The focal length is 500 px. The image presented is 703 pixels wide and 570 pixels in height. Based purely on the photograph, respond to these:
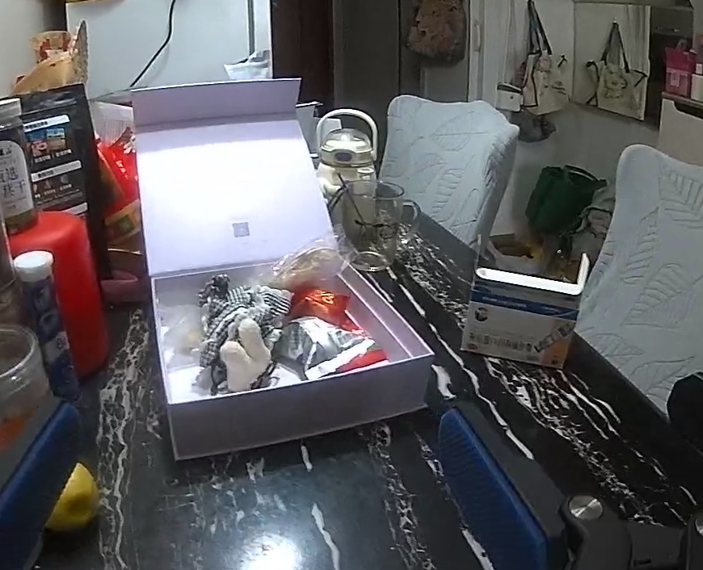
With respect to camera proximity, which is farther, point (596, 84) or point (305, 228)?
point (596, 84)

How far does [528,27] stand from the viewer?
79.46 inches

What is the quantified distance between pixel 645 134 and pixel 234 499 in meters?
2.346

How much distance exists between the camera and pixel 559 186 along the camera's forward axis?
83.56 inches

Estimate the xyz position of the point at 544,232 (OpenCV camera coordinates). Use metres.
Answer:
(0.952, -0.245, 2.296)

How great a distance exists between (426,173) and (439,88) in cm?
172.5

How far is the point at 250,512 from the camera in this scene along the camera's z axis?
322 mm

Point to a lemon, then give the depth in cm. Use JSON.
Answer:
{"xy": [76, 496], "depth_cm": 26.5}

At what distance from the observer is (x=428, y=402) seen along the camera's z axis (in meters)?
0.446

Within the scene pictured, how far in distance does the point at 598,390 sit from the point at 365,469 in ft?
0.880

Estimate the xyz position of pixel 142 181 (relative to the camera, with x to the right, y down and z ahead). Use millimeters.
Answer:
(-248, -126, 550)

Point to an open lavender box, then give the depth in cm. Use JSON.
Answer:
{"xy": [306, 416], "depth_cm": 38.7}

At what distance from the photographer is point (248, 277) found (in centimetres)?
55.0

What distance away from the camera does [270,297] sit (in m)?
0.492

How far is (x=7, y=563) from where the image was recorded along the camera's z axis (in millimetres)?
61

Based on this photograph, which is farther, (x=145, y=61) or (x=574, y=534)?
(x=145, y=61)

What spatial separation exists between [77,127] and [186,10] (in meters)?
0.737

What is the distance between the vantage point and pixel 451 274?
0.697 meters

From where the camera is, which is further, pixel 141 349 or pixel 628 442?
pixel 141 349

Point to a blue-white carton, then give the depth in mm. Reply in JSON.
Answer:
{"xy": [520, 319], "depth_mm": 489}

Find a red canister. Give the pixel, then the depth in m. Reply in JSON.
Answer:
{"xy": [64, 278], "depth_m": 0.382}
